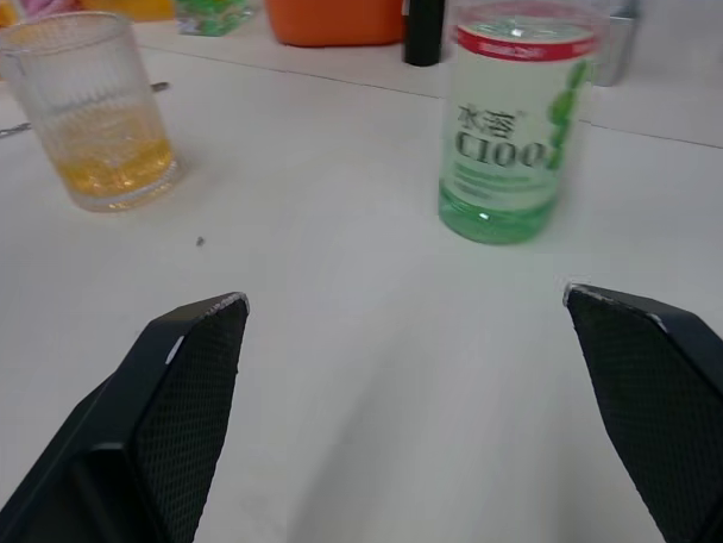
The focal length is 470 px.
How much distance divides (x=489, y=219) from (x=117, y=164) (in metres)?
0.21

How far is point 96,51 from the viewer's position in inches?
8.90

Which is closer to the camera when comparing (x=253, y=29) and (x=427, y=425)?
(x=427, y=425)

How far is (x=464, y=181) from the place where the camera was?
0.23m

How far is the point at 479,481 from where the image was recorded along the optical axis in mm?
151

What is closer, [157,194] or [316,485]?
[316,485]

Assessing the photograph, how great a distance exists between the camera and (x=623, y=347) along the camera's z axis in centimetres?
8.1

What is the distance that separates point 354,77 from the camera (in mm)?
422

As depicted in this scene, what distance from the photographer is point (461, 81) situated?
0.21 m

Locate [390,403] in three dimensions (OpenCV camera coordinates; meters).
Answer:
(0.011, 0.050, 0.178)

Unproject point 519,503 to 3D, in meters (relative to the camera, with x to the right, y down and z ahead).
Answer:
(0.048, 0.071, 0.142)

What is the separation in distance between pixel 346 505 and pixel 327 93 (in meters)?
0.34

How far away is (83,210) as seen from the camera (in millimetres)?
284

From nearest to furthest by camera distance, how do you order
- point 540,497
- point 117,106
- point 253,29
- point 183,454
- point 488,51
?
1. point 183,454
2. point 540,497
3. point 488,51
4. point 117,106
5. point 253,29

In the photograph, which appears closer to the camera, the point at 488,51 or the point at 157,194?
the point at 488,51

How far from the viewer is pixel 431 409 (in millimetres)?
174

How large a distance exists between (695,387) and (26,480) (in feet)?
0.29

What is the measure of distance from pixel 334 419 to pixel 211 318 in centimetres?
10.5

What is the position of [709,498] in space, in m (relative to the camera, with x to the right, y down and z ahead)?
(0.047, 0.030, 0.062)

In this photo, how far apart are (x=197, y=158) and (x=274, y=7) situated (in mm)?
229

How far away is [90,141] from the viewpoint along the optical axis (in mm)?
250

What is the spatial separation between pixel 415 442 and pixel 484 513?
0.03 m

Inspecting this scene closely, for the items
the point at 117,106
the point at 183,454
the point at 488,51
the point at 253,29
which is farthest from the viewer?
the point at 253,29
